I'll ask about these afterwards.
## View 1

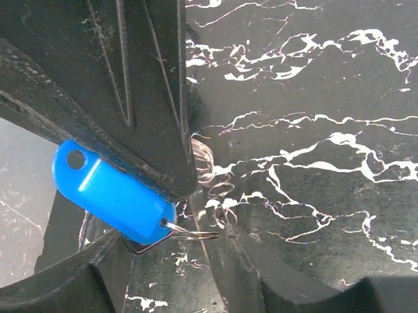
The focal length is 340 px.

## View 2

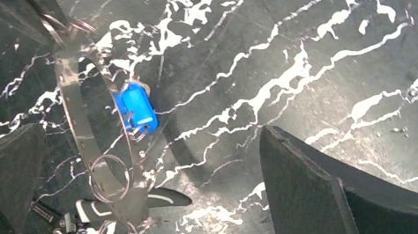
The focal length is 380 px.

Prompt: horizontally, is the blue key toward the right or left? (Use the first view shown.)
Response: left

